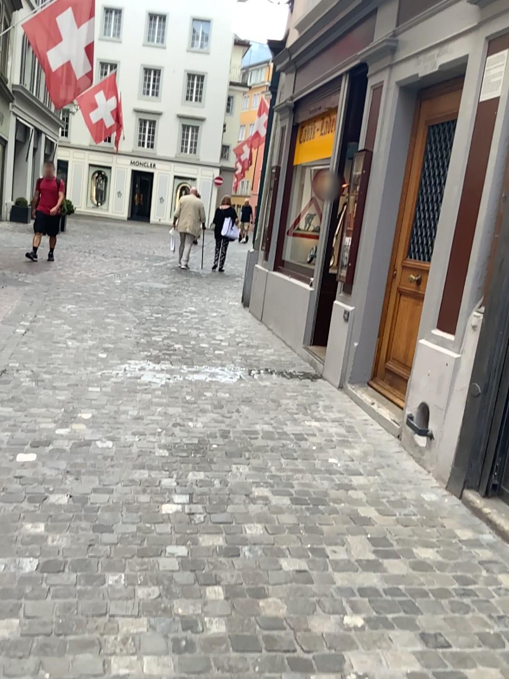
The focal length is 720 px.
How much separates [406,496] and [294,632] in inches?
58.8

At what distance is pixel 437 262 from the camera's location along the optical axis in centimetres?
417

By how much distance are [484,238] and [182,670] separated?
2.59 m

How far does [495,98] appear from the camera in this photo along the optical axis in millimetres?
3875

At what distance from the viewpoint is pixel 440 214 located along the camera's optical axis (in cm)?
419

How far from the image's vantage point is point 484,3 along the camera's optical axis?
397 cm

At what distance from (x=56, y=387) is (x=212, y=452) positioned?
1445 millimetres

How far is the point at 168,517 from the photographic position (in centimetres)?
318

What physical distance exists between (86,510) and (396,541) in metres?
1.37

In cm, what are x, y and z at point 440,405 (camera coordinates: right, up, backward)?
(102, -36, -398)

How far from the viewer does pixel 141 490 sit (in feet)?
11.3

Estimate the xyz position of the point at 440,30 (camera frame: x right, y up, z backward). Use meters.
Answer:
(1.17, 1.94, -4.64)

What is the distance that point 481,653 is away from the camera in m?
2.37

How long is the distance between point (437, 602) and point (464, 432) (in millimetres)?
1223

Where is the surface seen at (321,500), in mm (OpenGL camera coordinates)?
(330, -794, -3544)

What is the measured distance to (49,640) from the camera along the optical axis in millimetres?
2214

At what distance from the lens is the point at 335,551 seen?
9.88 feet
